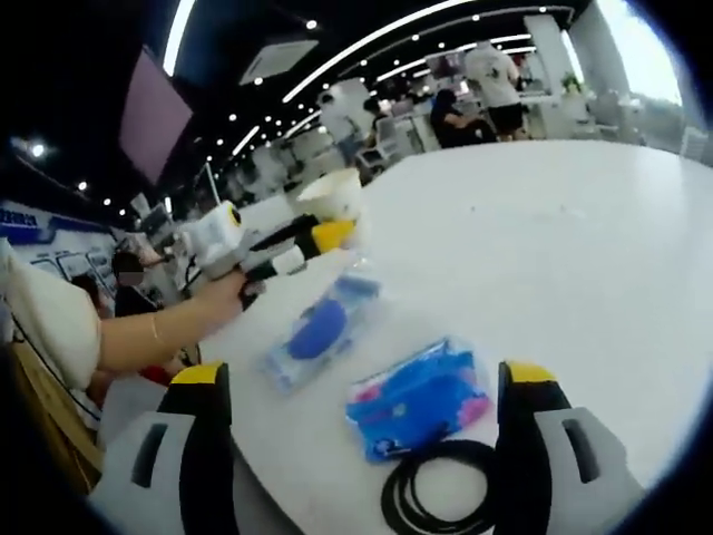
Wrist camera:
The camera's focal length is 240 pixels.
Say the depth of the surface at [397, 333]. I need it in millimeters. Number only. 292
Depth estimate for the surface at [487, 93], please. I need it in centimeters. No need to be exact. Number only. 165
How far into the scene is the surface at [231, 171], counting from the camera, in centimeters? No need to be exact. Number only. 418
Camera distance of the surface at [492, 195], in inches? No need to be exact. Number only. 18
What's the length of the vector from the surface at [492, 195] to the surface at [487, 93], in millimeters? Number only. 2173
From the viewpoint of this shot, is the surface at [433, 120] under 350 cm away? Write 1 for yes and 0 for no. 1
